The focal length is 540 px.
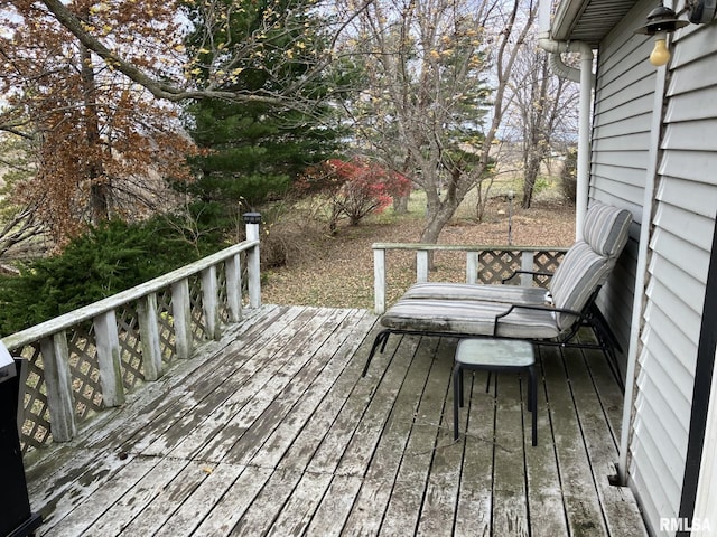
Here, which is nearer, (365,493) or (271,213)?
(365,493)

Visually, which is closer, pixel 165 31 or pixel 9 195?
pixel 165 31

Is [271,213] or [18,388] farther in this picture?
[271,213]

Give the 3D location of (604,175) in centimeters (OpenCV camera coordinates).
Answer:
(188, -72, 412)

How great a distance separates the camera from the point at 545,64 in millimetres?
10055

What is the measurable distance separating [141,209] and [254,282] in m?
4.83

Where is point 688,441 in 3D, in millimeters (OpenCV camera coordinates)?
(971, 509, 1588)

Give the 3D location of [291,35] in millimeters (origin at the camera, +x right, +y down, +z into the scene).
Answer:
(-963, -3375, 7797)

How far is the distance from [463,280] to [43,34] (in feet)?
22.1

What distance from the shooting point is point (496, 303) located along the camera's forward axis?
3.61 m

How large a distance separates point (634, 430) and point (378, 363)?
5.88ft

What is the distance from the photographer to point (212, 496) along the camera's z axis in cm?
226

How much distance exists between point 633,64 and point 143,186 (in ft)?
24.8

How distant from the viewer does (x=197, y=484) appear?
92.0 inches

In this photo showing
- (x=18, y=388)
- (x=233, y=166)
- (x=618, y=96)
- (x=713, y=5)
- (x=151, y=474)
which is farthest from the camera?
(x=233, y=166)

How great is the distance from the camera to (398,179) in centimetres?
1129

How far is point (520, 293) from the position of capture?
3865 mm

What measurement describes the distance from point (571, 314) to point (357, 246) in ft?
26.0

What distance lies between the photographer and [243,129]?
9203mm

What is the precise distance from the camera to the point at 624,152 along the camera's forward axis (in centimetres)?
344

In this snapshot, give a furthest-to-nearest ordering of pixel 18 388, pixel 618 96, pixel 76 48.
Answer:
pixel 76 48
pixel 618 96
pixel 18 388

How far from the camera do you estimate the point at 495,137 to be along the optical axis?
8156mm

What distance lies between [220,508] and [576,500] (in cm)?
143
